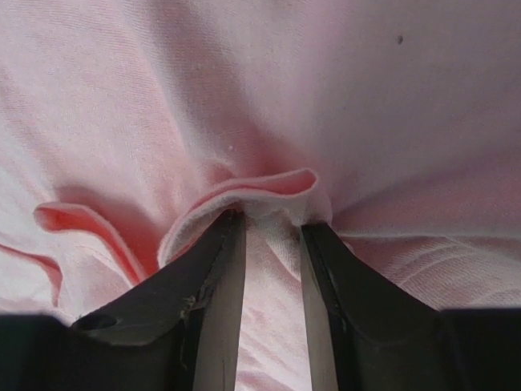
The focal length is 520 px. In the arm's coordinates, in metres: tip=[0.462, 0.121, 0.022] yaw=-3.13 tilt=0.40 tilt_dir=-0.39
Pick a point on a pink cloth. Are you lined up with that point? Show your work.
Pink cloth: at (455, 60)
Where the gripper would land: (270, 215)
Gap right in the image: about 0.040 m
Gap up in the image: about 0.061 m
Image right, in the arm's axes = (cos(yaw), sin(yaw)) = (cos(-3.13), sin(-3.13)) = (-1.000, -0.012)
Image up, in the arm's axes = (-sin(yaw), cos(yaw)) = (0.012, -1.000)
Move = gap right * image right + gap up * image up = 0.040 * (-1.000, -0.012) + 0.061 * (0.012, -1.000) = (-0.039, -0.061) m
Goal = tip + move = (0.462, 0.121) + (-0.039, -0.061) = (0.423, 0.060) m
Length of the move = sqrt((-0.039)^2 + (-0.061)^2) = 0.072 m
Lined up (within 0.02 m)? 0.072 >= 0.02, so no
